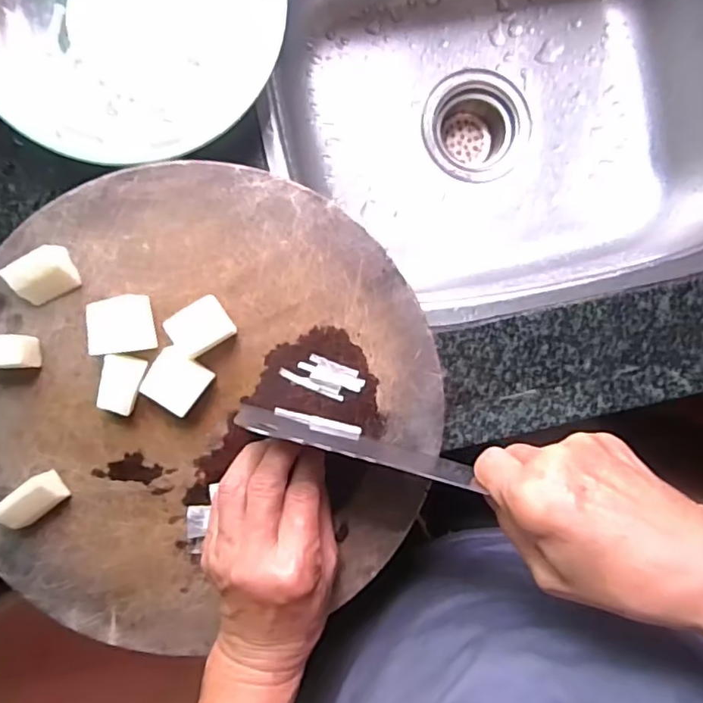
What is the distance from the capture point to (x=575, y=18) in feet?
1.77

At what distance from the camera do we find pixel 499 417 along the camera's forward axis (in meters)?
0.42

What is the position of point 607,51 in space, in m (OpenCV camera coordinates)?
(0.259, -0.303, 0.543)

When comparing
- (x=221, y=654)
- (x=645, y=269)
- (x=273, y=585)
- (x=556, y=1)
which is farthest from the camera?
(x=556, y=1)

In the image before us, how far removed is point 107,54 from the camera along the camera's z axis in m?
0.39

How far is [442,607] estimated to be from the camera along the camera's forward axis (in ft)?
1.22

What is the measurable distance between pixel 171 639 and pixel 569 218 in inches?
19.93

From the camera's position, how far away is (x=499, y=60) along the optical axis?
1.793 feet

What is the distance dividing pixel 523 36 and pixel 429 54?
0.10 m

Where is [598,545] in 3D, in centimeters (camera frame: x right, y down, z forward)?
(11.1, 8.6, 25.1)

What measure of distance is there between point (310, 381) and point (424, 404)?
0.08 m

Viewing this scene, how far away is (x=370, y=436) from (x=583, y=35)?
46.5cm

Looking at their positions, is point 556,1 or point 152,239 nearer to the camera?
point 152,239

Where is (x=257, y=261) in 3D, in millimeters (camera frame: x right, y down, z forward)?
(-59, -58, 365)

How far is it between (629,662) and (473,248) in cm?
38.8

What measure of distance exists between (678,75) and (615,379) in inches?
12.15

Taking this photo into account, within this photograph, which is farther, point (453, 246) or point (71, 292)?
point (453, 246)

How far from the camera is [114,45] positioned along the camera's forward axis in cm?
39.0

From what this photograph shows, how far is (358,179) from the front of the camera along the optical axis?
1.793 feet

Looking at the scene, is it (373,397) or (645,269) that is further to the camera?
(645,269)

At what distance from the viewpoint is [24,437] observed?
372mm

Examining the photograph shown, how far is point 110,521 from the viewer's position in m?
0.38

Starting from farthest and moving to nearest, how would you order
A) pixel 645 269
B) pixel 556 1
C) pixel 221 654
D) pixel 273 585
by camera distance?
pixel 556 1 > pixel 645 269 > pixel 221 654 > pixel 273 585
